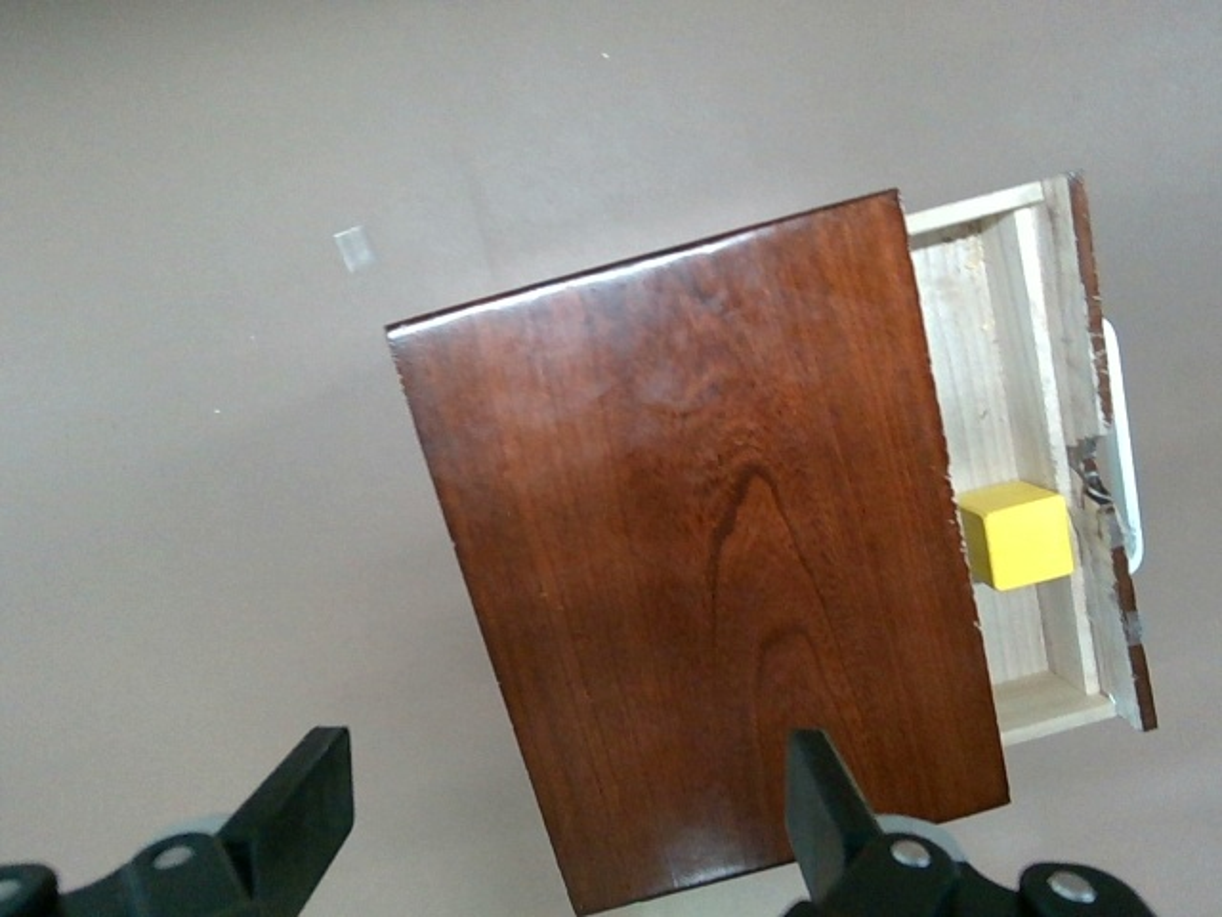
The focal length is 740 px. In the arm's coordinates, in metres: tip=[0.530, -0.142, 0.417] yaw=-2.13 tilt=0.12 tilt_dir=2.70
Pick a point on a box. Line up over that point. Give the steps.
Box: pixel (707, 554)
Spot straight below the gripper: (590, 502)
Error right in the picture ≈ 0.059 m
Error up in the picture ≈ -0.029 m
Picture right, in the arm's axes = (cos(yaw), sin(yaw)) = (cos(-2.13), sin(-2.13)) = (-0.531, -0.848)
Picture up, in the arm's axes = (-sin(yaw), cos(yaw)) = (0.848, -0.531)
Move = error right × picture right + error up × picture up = 0.059 × (-0.531, -0.848) + (-0.029) × (0.848, -0.531) = (-0.056, -0.035) m
Target = tip + move = (0.530, -0.142) + (-0.056, -0.035) = (0.474, -0.177) m
Distance to move = √((-0.056)² + (-0.035)²) = 0.066 m
Lined up to begin with (within 0.02 m)? 0.066 ≥ 0.02, so no
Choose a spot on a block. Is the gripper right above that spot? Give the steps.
Block: pixel (1011, 533)
Spot straight below the gripper: (590, 502)
Error right in the picture ≈ 0.242 m
Error up in the picture ≈ -0.035 m
Picture right, in the arm's axes = (cos(yaw), sin(yaw)) = (cos(-2.13), sin(-2.13)) = (-0.531, -0.848)
Picture up, in the arm's axes = (-sin(yaw), cos(yaw)) = (0.848, -0.531)
Move = error right × picture right + error up × picture up = 0.242 × (-0.531, -0.848) + (-0.035) × (0.848, -0.531) = (-0.158, -0.187) m
Target = tip + move = (0.530, -0.142) + (-0.158, -0.187) = (0.372, -0.329) m
Distance to move = √((-0.158)² + (-0.187)²) = 0.245 m
Lined up (within 0.02 m)? 0.245 ≥ 0.02, so no
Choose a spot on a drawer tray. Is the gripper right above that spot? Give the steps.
Drawer tray: pixel (993, 383)
Spot straight below the gripper: (590, 502)
Error right in the picture ≈ 0.251 m
Error up in the picture ≈ 0.048 m
Picture right, in the arm's axes = (cos(yaw), sin(yaw)) = (cos(-2.13), sin(-2.13)) = (-0.531, -0.848)
Picture up, in the arm's axes = (-sin(yaw), cos(yaw)) = (0.848, -0.531)
Move = error right × picture right + error up × picture up = 0.251 × (-0.531, -0.848) + 0.048 × (0.848, -0.531) = (-0.093, -0.238) m
Target = tip + move = (0.530, -0.142) + (-0.093, -0.238) = (0.437, -0.380) m
Distance to move = √((-0.093)² + (-0.238)²) = 0.256 m
Lined up (within 0.02 m)? 0.256 ≥ 0.02, so no
